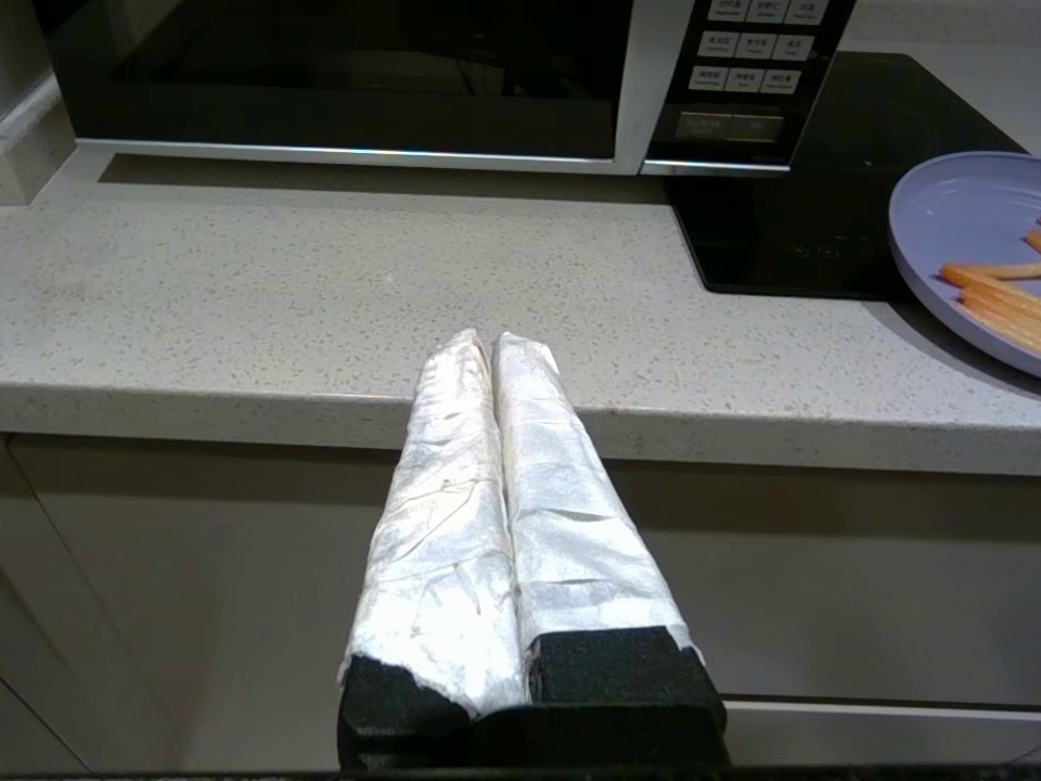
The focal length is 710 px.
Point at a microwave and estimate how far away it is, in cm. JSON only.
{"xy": [622, 88], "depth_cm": 41.9}
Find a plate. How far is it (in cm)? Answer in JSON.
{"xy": [969, 199], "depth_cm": 46.7}
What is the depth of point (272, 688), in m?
0.638
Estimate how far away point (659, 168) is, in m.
0.456
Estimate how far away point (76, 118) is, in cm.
45.1
